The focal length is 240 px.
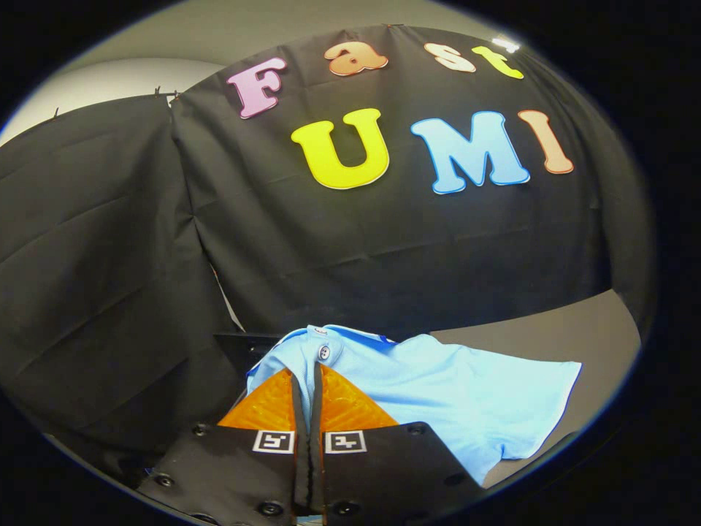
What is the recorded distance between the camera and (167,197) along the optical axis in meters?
0.703

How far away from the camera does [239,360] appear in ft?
1.433

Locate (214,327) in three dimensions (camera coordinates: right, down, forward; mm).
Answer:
(-526, 291, 795)

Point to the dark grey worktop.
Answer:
(576, 324)

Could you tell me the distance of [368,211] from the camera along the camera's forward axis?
0.821 meters

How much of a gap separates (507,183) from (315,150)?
69.0 cm

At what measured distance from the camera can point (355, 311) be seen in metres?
0.938

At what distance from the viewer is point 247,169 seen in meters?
0.785

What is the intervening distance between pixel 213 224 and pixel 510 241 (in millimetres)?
1108

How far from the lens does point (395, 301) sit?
0.905 metres

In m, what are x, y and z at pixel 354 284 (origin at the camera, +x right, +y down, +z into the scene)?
(0.016, 0.093, 0.904)

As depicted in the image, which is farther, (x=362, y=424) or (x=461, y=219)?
(x=461, y=219)

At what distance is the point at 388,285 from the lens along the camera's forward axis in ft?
2.916

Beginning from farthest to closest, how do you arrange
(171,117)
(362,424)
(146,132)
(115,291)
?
(171,117)
(146,132)
(115,291)
(362,424)

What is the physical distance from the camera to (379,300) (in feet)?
2.998

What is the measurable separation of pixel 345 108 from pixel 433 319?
0.978 metres

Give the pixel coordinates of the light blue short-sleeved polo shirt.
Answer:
[452, 395]

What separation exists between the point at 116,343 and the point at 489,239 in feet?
4.424

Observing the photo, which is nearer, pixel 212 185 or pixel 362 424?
pixel 362 424
